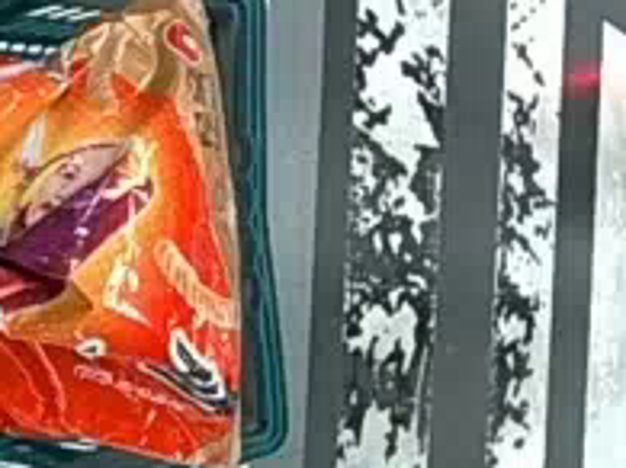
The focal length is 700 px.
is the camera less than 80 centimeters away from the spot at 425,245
no

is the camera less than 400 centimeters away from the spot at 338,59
yes

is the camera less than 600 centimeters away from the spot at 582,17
yes

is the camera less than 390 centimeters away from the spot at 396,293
yes

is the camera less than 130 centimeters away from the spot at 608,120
no

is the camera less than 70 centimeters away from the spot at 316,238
no

